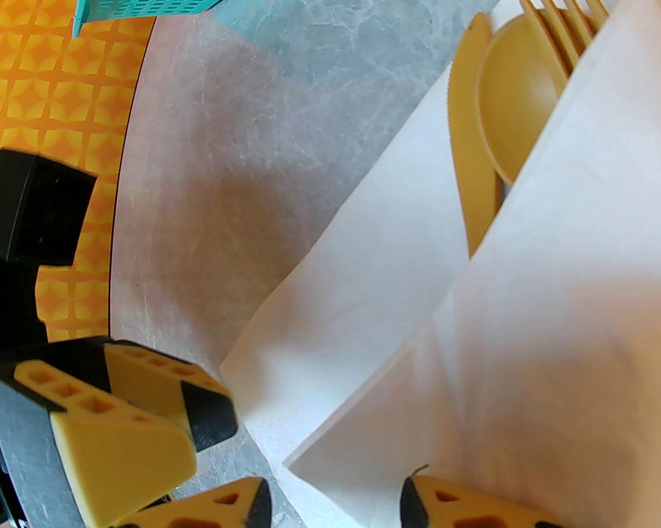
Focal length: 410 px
Along the camera's viewing axis, the utensils at (515, 90) is 75 mm out.
Along the camera's viewing axis, the spot at pixel (494, 156) is 82 mm out.
Along the camera's viewing axis, the spot at pixel (131, 377) is 139 mm out.
Along the camera's viewing axis, the spot at pixel (225, 44) is 226 mm out.
Along the camera's viewing axis, the spot at pixel (135, 446) is 85 mm out.
